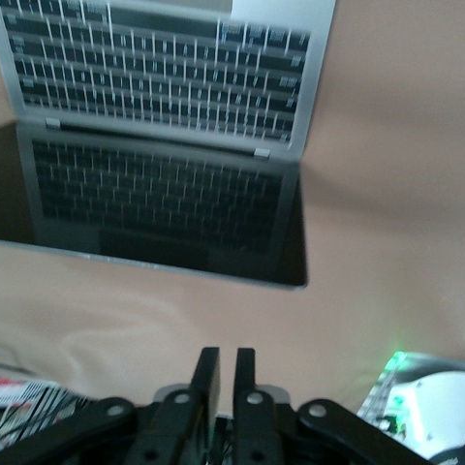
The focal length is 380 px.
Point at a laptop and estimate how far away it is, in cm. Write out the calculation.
Pixel: (162, 110)
Opposite edges: (17, 142), (304, 142)
Size in pixels = 304 - 17 = 287 px
Real size ≈ 27.7 cm
Depth = focal length * real size / size in pixels = 380 * 27.7 / 287 = 36.7 cm
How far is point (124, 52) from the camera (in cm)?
34.3
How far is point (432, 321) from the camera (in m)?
0.528
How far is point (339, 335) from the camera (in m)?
0.561
